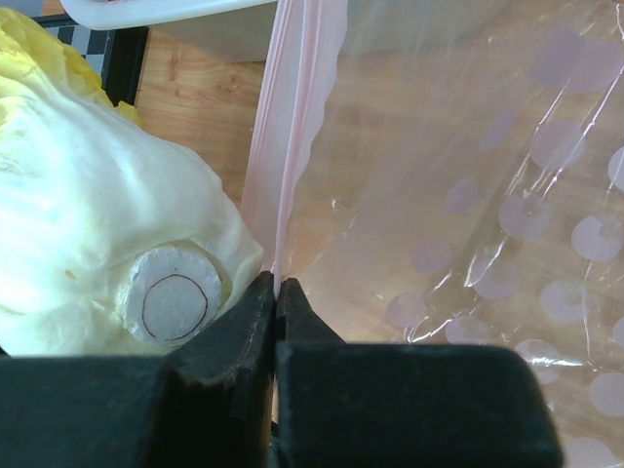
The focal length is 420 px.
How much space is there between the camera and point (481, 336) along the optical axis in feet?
0.93

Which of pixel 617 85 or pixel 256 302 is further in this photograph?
pixel 617 85

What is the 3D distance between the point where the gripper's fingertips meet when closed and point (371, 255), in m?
0.18

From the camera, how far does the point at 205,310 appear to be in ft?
0.41

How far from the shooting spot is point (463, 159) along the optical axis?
0.974ft

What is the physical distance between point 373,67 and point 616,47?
157mm

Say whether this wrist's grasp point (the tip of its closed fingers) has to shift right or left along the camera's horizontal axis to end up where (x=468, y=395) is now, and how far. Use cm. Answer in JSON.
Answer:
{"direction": "right", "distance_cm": 2.4}

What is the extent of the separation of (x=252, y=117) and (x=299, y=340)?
13.25 inches

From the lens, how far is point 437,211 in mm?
304

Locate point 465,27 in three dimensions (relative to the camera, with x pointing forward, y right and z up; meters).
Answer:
(0.300, 0.109, 0.147)

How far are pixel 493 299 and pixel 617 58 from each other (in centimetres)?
16.5

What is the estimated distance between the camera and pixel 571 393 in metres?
0.26

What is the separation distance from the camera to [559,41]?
273mm

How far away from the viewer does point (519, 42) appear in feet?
0.93

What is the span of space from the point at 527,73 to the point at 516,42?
0.02 metres

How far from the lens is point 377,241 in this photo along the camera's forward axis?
324mm

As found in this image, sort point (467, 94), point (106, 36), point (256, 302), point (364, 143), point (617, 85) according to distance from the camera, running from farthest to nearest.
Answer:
point (106, 36)
point (364, 143)
point (467, 94)
point (617, 85)
point (256, 302)

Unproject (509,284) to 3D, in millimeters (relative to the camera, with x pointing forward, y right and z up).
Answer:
(278, 129, -33)

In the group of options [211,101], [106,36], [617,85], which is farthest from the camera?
[106,36]

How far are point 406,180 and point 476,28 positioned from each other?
116 mm

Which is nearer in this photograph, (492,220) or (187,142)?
(492,220)

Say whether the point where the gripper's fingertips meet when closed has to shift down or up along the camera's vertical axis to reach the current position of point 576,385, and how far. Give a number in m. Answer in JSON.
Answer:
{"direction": "down", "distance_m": 0.074}

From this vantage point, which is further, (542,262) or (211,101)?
(211,101)

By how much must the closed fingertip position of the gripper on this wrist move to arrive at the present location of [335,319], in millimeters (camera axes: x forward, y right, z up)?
(187, 31, -51)

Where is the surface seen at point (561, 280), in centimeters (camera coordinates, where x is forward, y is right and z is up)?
(26.4, 15.4, -2.9)

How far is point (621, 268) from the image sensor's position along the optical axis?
0.821 ft

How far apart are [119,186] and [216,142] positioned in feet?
0.99
